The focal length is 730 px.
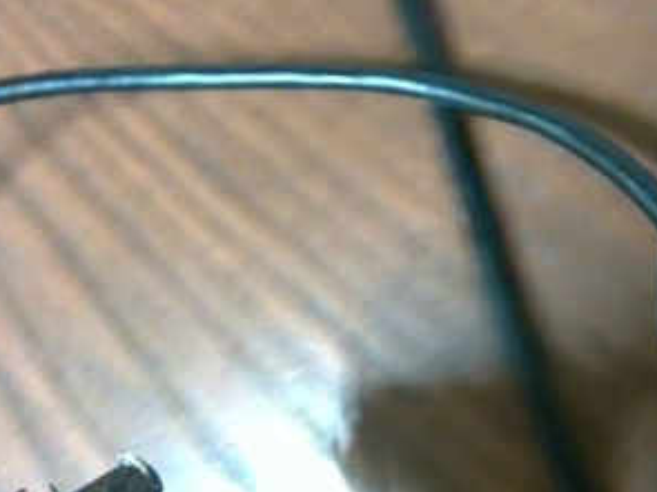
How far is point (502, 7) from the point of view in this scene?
0.384ft

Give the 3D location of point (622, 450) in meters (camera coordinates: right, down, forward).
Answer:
(0.043, 0.030, 0.099)

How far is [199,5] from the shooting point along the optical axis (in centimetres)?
14.8

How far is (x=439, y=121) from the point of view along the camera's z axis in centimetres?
12.0

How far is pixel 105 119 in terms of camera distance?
0.157 m

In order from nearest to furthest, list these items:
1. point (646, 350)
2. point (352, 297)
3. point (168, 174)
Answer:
point (646, 350)
point (352, 297)
point (168, 174)

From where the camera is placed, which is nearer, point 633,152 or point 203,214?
point 633,152

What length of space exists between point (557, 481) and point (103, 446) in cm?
8.8

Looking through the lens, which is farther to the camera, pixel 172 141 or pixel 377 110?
pixel 172 141

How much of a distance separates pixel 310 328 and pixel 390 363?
0.016 meters

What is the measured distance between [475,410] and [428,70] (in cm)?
5.7

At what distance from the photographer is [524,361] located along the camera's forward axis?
10.8 centimetres

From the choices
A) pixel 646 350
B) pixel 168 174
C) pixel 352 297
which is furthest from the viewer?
pixel 168 174

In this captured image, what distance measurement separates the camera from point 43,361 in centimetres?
15.7

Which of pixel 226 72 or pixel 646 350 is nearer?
pixel 646 350

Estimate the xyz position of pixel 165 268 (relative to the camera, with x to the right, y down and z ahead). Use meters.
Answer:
(-0.030, 0.004, 0.145)

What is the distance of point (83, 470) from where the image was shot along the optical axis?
149 mm

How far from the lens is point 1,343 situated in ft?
0.537

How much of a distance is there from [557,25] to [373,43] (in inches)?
1.29

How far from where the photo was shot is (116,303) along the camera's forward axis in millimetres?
150

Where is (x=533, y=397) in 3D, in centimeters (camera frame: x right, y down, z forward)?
(3.1, 2.3, 10.7)

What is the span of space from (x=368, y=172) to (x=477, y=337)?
0.034 m
